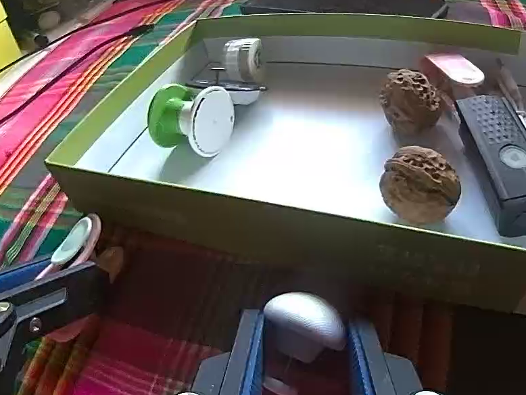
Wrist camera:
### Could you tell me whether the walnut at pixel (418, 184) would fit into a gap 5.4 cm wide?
Yep

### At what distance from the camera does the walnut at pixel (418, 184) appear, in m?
0.14 m from the camera.

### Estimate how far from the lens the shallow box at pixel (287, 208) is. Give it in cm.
The camera is 12 cm from the shallow box at pixel (287, 208).

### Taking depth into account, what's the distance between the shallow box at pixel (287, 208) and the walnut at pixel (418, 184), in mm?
Best guess: 51 mm.

